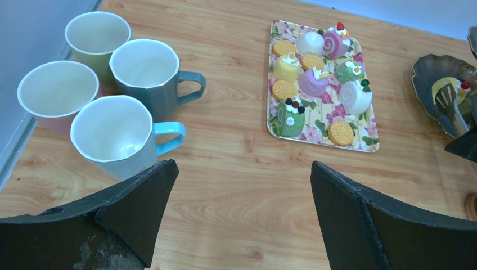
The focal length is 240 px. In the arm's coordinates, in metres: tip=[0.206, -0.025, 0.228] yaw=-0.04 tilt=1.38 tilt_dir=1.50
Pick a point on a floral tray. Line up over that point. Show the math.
Floral tray: pixel (323, 112)
Spot straight below the gripper: (214, 222)
Error right in the image ≈ 0.194 m
Error up in the image ≈ 0.206 m
Image right, in the arm's axes = (cos(yaw), sin(yaw)) = (cos(-0.04), sin(-0.04)) = (0.999, -0.040)
Image up, in the arm's axes = (-sin(yaw), cos(yaw)) = (0.040, 0.999)
Move = error right · image right + error up · image up = 0.194 · (0.999, -0.040) + 0.206 · (0.040, 0.999) = (0.202, 0.198) m
New position = tip + move = (0.206, -0.025) + (0.202, 0.198) = (0.408, 0.173) m
Distance to move = √(0.202² + 0.198²) = 0.283 m
Already lined up (within 0.02 m)? 0.283 ≥ 0.02, so no
